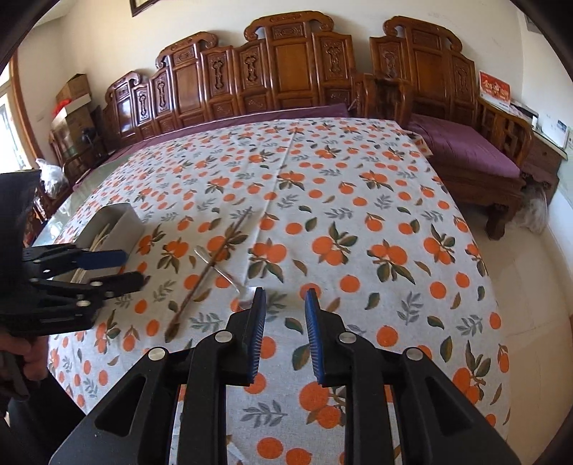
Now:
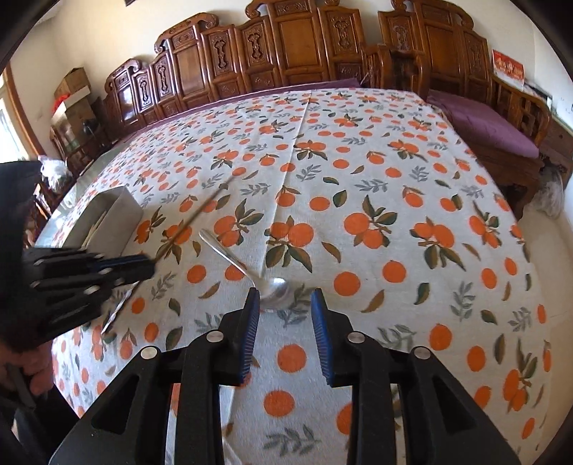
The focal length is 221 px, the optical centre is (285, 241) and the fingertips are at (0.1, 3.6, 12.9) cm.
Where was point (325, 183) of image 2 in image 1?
[300, 211]
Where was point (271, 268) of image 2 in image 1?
[252, 278]
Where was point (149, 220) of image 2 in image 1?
[150, 235]
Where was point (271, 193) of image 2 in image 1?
[255, 218]
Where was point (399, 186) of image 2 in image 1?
[363, 213]
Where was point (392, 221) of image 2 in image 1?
[352, 243]
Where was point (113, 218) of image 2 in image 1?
[120, 232]
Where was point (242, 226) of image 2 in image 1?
[230, 245]
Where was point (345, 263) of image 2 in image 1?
[310, 277]
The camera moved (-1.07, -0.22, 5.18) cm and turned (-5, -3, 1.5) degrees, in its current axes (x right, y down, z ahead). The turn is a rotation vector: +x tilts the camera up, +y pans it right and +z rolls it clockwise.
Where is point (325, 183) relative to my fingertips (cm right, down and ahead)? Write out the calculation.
Same point in image 1: (300, 211)
Lens distortion: too large to triangulate
Depth ≈ 24.3 cm
Right of the camera ≈ 4.6 cm
Down from the camera ≈ -6.6 cm
From the fingertips = (right, down, depth) - fingertips = (4.6, -6.6, 24.3) - (0.1, 3.6, 12.9) = (4.5, -10.2, 11.4) cm
If I closed now, would that point be between the fingertips? no
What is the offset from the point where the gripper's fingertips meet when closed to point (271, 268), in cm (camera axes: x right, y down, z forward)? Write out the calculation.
Same point in image 1: (252, 278)
Lens distortion: small
Corrected for the turn = (252, 278) rotated by (5, 3, -1.5) degrees = (265, 259)
Parallax in y = 259 - 268 = -9 px, too small to triangulate
Depth ≈ 18.8 cm
Right of the camera = (x - centre x) · depth / focal length = (271 - 285) · 18.8 / 221 = -1.2 cm
Down from the camera = (y - centre y) · depth / focal length = (268 - 241) · 18.8 / 221 = 2.3 cm
From the fingertips = (right, down, depth) - fingertips = (-1.2, 2.3, 18.8) - (0.1, 3.6, 12.9) = (-1.3, -1.3, 5.9) cm
If I closed now, would that point be between the fingertips? no
